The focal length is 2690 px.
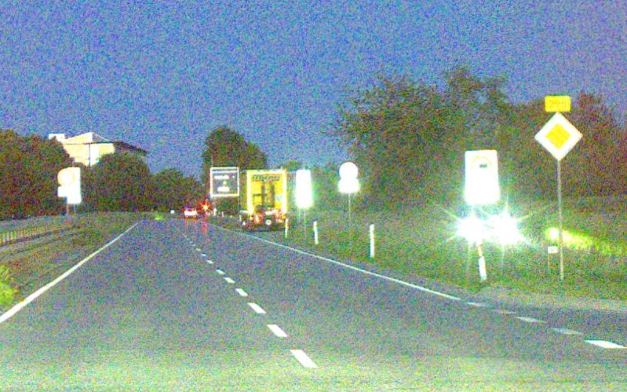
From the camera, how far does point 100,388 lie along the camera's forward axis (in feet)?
74.1

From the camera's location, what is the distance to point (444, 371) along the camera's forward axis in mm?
25208

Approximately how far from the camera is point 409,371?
993 inches

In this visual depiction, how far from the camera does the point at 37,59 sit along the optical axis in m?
34.8

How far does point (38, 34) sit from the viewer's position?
3523 cm

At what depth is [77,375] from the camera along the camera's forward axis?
2435 centimetres
